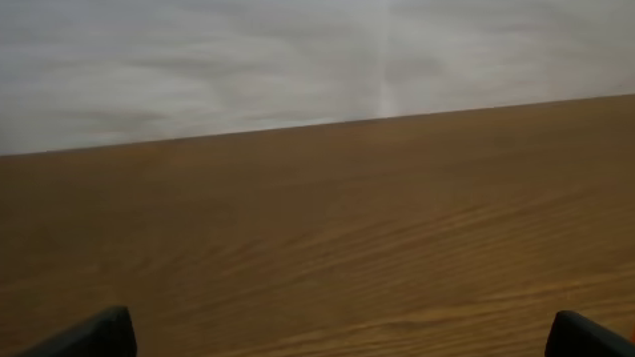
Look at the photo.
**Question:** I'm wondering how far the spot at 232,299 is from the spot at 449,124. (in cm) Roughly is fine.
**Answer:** 45 centimetres.

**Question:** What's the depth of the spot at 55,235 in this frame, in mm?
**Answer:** 432 millimetres.

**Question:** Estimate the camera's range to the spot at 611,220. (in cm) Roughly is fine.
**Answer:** 43 centimetres.

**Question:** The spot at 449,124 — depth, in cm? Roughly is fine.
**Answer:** 66 centimetres.

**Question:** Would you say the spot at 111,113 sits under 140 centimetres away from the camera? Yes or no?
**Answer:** Yes.

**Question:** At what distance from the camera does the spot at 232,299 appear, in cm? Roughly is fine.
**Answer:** 35 centimetres.

